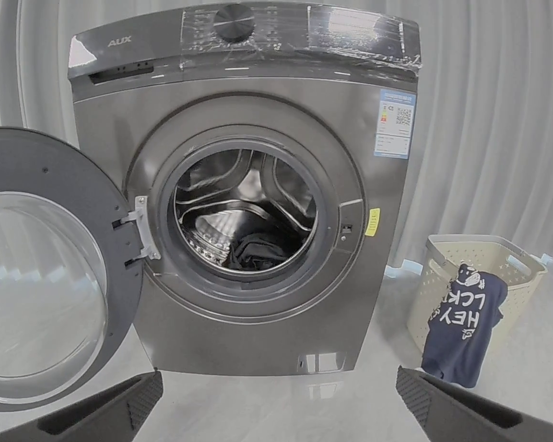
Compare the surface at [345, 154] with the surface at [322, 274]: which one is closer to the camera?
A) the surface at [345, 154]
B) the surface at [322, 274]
A
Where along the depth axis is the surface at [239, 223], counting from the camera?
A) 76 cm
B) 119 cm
A
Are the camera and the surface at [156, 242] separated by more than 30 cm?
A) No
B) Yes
B
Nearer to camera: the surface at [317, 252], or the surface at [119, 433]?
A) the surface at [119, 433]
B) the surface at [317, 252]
A
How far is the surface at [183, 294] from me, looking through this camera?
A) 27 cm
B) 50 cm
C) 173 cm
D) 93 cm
B
